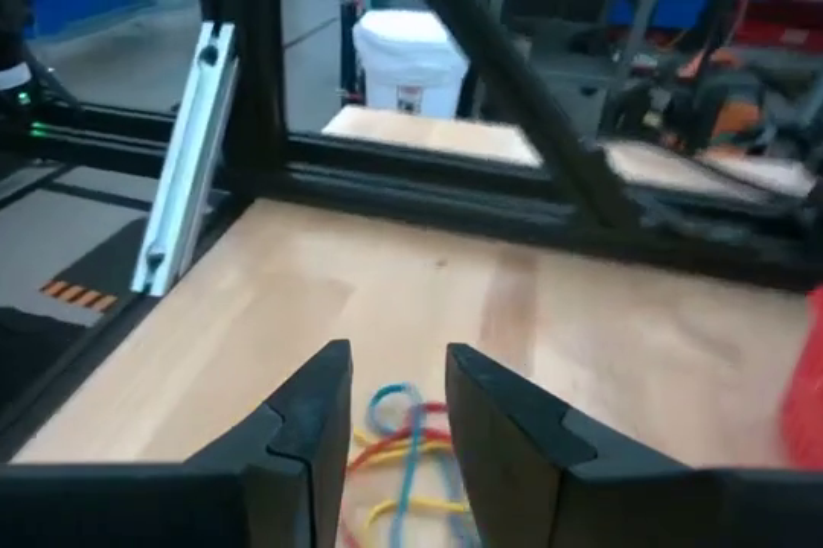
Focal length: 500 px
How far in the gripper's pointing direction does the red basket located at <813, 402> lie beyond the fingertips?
5.1 cm
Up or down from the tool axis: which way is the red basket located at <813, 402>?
Down
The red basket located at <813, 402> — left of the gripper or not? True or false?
False
